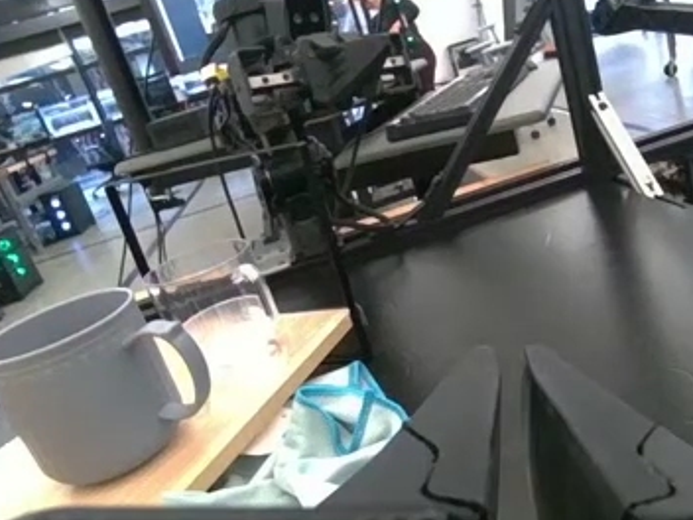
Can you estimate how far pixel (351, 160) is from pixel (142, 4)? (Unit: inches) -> Close to 18.5 in.
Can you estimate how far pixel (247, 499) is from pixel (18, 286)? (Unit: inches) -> Close to 214.7 in.
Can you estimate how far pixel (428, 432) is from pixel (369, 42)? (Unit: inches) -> Close to 19.4 in.
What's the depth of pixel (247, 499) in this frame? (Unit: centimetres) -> I'd estimate 35.3 cm.
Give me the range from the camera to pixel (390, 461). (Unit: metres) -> It's about 0.066 m away.
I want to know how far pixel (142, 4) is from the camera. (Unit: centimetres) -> The depth is 117.0 cm.
